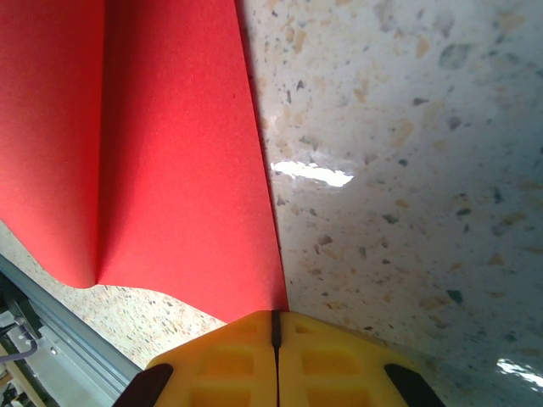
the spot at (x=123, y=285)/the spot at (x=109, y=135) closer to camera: the spot at (x=109, y=135)
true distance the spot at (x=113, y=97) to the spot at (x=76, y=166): 0.022 metres
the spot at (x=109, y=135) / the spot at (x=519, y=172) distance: 0.096 metres
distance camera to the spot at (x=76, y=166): 0.090 metres
